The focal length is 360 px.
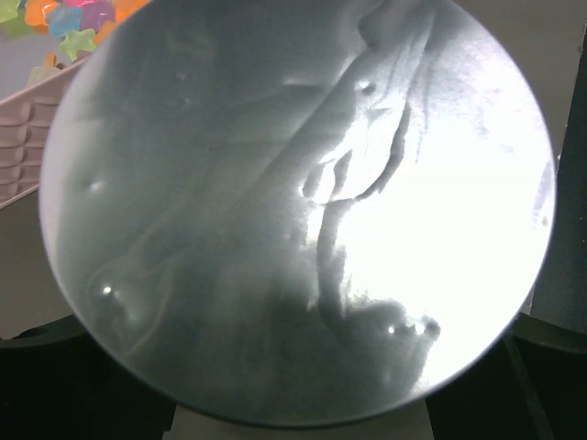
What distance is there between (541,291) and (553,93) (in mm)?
98

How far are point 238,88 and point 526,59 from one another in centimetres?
18.5

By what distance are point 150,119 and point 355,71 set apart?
0.120ft

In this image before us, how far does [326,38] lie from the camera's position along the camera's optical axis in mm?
65

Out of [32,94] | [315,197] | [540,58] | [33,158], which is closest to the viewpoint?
[315,197]

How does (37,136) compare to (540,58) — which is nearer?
(37,136)

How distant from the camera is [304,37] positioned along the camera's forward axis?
0.065m

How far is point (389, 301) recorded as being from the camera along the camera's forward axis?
0.054 metres

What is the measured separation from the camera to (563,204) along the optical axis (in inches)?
6.76

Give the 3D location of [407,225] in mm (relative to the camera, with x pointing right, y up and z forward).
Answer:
(17, -1, 57)

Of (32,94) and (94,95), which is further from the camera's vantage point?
(32,94)

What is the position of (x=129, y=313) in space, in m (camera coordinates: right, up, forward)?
(-0.026, -0.014, 0.054)

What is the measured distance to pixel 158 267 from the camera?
0.056 metres

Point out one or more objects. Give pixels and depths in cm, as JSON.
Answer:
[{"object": "round shiny disc", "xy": [293, 210], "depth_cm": 5.8}]

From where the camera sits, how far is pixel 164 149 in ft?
0.198

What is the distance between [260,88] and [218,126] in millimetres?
10

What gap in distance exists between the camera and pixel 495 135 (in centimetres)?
6.0

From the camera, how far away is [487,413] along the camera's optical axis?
40 mm
